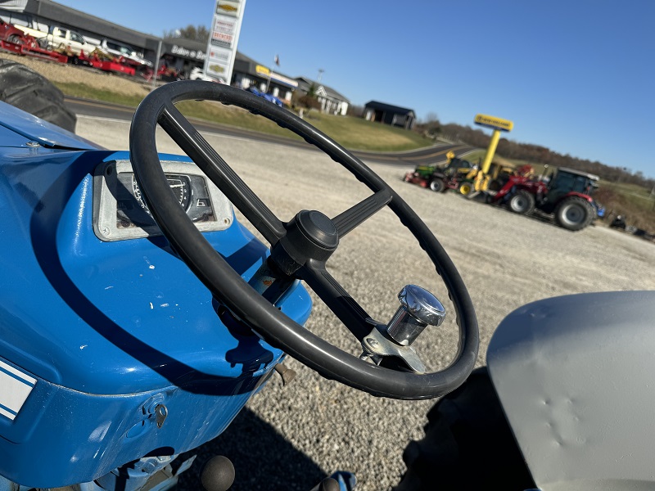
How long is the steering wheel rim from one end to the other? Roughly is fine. Approximately 385 millimeters.
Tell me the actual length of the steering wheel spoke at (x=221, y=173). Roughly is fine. Estimated 165 millimeters.
